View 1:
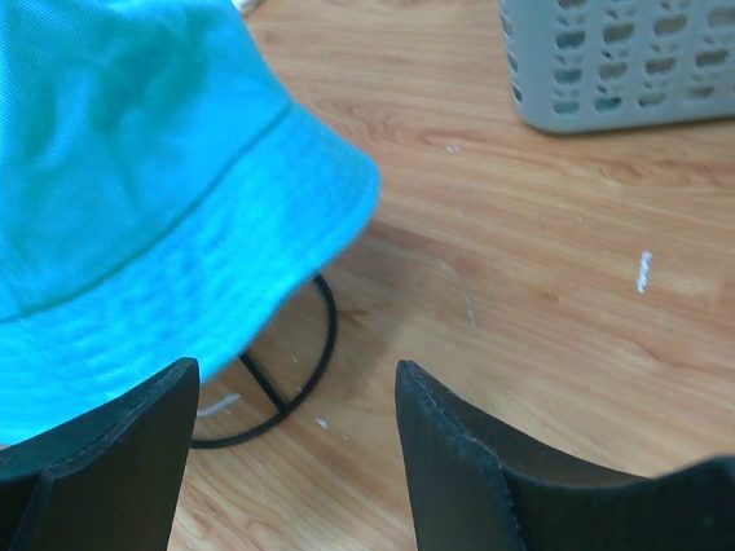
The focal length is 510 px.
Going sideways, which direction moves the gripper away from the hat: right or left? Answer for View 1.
Right

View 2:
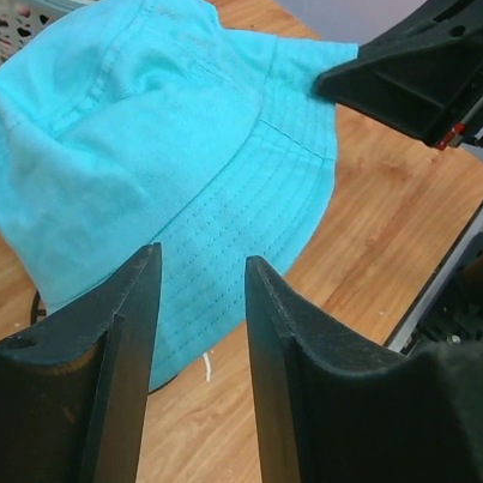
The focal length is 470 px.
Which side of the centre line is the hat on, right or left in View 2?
Left

